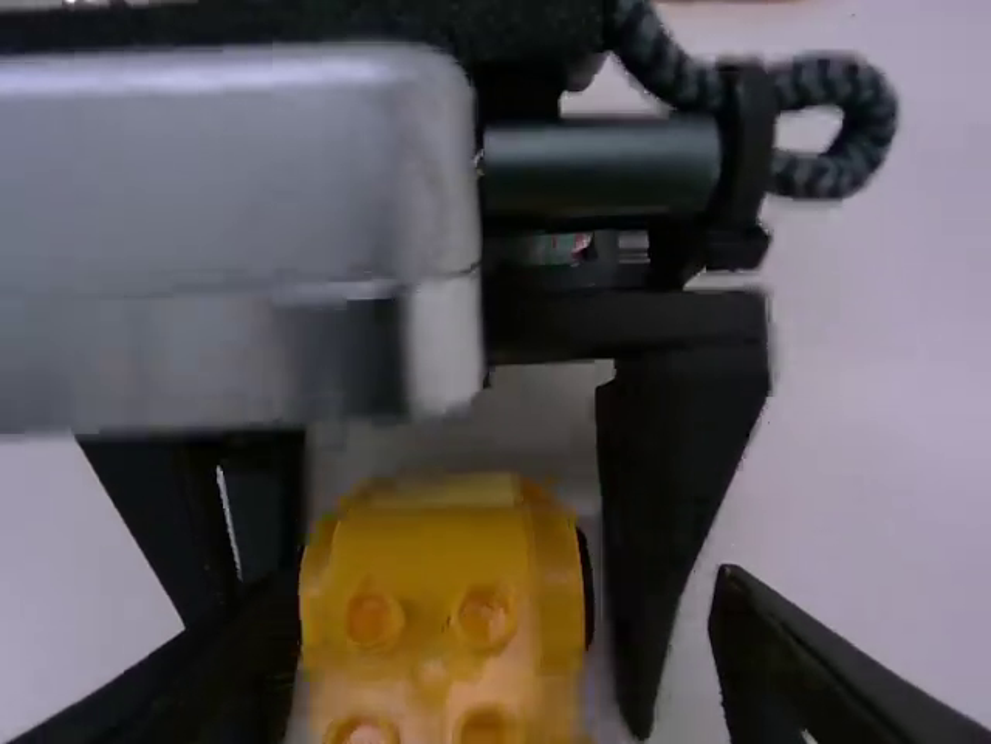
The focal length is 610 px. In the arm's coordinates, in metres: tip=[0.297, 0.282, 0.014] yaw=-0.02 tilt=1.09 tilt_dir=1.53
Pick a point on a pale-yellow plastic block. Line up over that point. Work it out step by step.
Pale-yellow plastic block: pixel (442, 597)
Where the gripper would land: (501, 602)
Error right in the image ≈ -0.009 m
Error up in the image ≈ -0.001 m
Image right, in the arm's axes = (cos(yaw), sin(yaw)) = (cos(-0.02), sin(-0.02)) = (1.000, -0.020)
Image up, in the arm's axes = (-sin(yaw), cos(yaw)) = (0.020, 1.000)
Move = error right × image right + error up × image up = -0.009 × (1.000, -0.020) + (-0.001) × (0.020, 1.000) = (-0.009, -0.001) m
Target = tip + move = (0.297, 0.282) + (-0.009, -0.001) = (0.288, 0.281) m
Length of the move = √((-0.009)² + (-0.001)²) = 0.009 m
Already lined up (within 0.02 m)? 0.009 < 0.02, so yes
